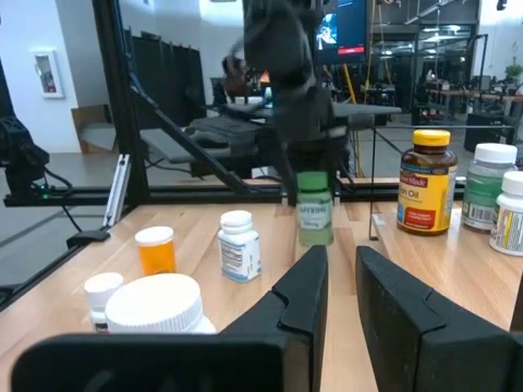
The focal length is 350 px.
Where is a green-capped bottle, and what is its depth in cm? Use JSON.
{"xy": [315, 206], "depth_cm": 46.4}
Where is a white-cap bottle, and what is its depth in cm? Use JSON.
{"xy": [104, 283], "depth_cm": 33.0}
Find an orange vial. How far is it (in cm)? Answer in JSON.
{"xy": [153, 239], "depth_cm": 42.9}
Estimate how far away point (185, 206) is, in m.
0.741
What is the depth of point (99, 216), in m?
0.702
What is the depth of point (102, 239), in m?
0.591
